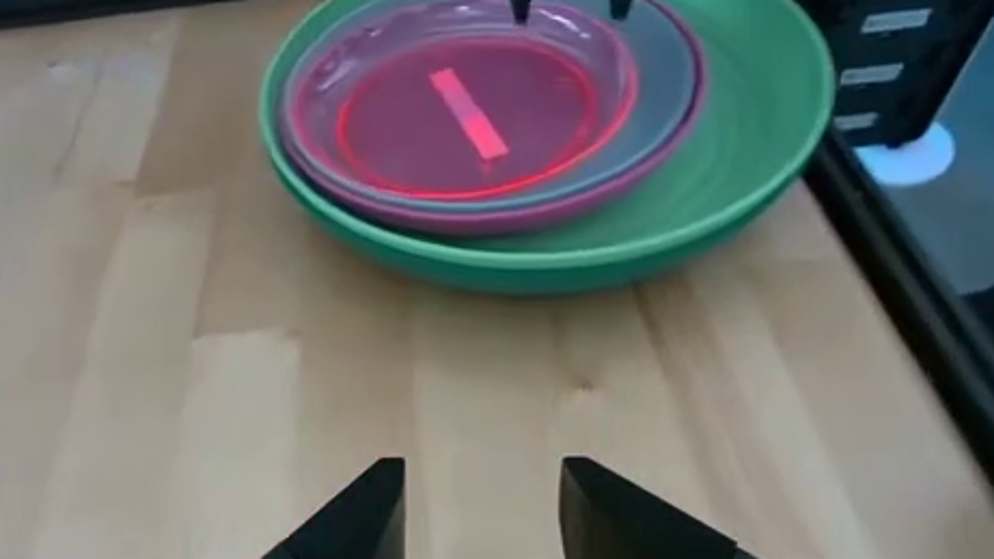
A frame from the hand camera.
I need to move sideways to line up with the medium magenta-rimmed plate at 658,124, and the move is 3.5 inches right.
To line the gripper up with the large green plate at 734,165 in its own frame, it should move 4.8 inches right and 1.4 inches up.
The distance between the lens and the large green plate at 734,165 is 11.4 inches.
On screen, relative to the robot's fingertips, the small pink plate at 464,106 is higher.
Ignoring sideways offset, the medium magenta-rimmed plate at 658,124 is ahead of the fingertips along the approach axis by 8.2 inches.
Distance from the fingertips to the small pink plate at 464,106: 10.1 inches.
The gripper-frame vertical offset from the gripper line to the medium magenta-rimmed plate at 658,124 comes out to 2.0 inches up.
